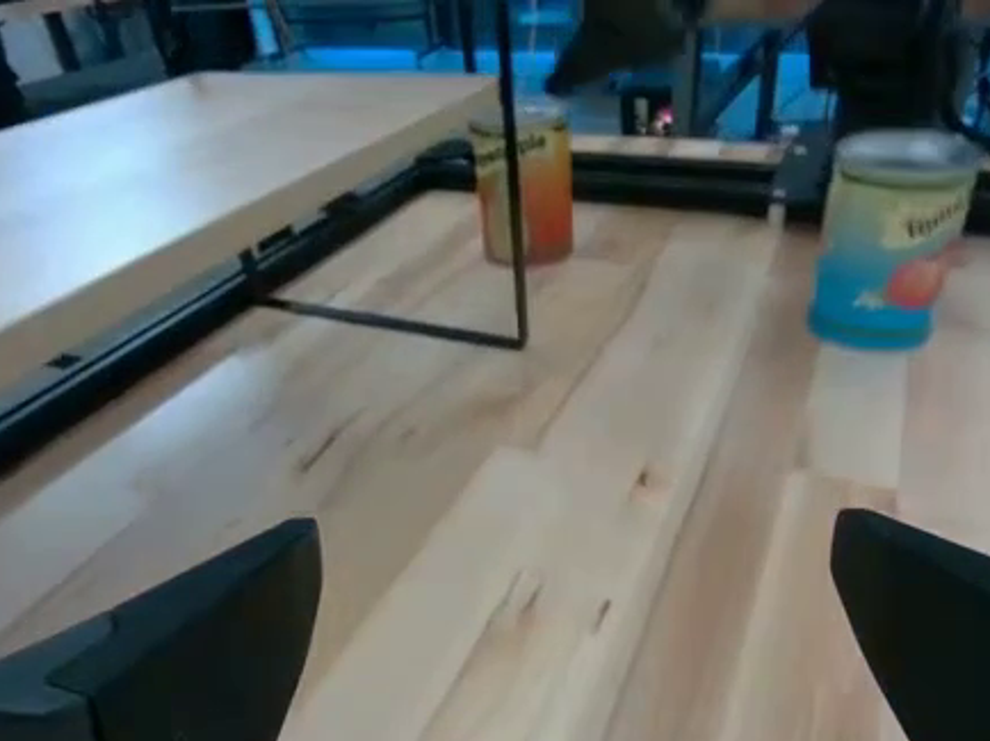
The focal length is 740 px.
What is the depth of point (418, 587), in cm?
29.1
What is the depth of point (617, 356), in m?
0.420
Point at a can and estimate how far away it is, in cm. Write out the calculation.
Position in the image: (902, 183)
Endpoints: (871, 346), (912, 131)
Size in the image = √((912 - 871)² + (346 - 131)²) = 219 px
Actual size ≈ 11.0 cm
Depth = focal length · actual size / size in the image = 740 · 11.0 / 219 = 37.2 cm
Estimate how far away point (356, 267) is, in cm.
54.7
